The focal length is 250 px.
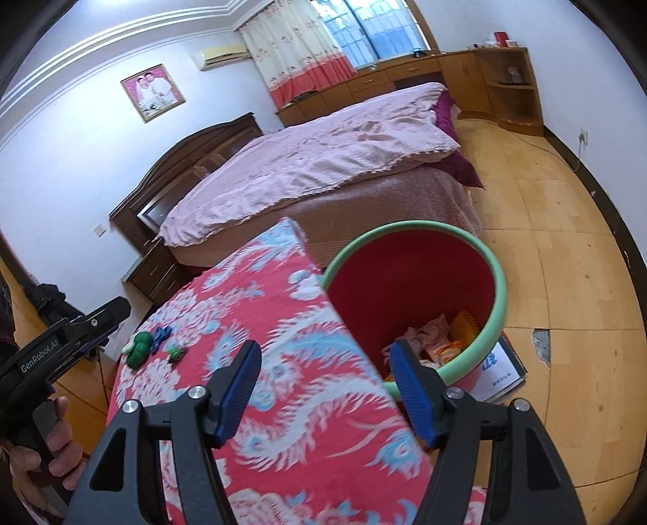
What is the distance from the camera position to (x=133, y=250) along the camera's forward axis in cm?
167.2

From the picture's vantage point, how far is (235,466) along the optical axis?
178mm

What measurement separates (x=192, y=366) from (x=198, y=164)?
2.412m

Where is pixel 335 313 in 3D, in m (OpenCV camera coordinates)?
(0.012, 0.035, 0.263)

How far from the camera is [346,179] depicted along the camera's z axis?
2.334 feet

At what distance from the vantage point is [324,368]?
220 millimetres

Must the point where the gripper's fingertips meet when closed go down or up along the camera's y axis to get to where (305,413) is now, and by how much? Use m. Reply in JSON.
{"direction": "down", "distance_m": 0.080}

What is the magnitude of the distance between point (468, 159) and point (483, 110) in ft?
3.639

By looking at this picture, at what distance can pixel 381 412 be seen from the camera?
0.168 meters

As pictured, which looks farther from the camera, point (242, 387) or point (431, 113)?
point (431, 113)

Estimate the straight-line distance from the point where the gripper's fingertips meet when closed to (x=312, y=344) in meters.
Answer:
0.121

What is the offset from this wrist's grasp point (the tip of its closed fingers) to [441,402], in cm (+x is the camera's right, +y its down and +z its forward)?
(3.9, 0.5, -5.9)

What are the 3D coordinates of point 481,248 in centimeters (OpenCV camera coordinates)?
(18.5, -3.9, 25.0)

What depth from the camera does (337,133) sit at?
1129 mm

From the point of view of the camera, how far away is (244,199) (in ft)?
3.480

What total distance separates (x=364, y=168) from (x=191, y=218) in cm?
124.1

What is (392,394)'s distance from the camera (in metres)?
0.197

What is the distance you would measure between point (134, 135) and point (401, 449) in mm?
2708

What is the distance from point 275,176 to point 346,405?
0.989 metres

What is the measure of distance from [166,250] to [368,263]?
1.810 m

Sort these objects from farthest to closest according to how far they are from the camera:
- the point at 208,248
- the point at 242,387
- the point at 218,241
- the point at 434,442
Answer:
the point at 208,248, the point at 218,241, the point at 242,387, the point at 434,442

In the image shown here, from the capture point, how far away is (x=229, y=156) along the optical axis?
230.3 centimetres

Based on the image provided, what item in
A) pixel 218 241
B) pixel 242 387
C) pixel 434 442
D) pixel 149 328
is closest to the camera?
pixel 434 442

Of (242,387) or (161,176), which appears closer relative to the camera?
(242,387)

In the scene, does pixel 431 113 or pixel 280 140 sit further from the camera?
pixel 280 140

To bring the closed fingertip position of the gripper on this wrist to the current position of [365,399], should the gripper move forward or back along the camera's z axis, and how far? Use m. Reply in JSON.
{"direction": "forward", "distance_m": 0.052}

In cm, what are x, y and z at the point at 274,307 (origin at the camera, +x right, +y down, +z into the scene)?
(-6.5, 3.5, 31.7)
